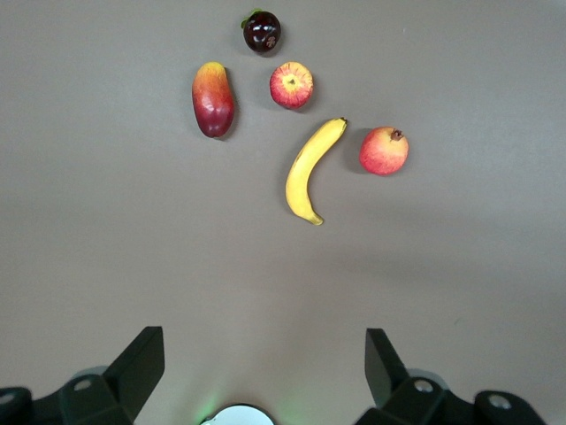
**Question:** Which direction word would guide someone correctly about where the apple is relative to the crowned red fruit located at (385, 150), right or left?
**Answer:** left

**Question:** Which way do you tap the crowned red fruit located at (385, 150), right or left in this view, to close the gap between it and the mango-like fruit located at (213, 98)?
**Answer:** left

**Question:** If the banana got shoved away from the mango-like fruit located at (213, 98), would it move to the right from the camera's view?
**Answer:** yes

